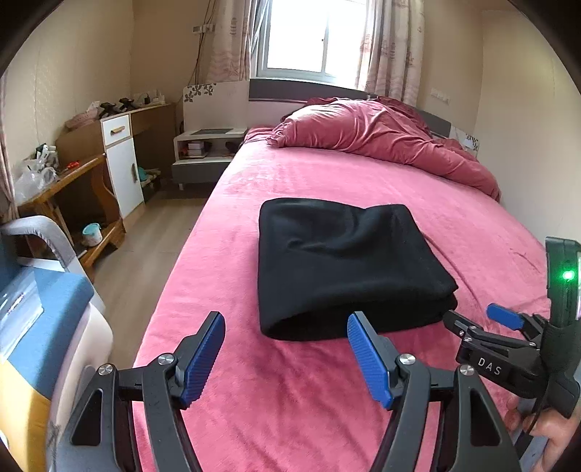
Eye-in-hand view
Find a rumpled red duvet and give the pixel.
<381, 142>
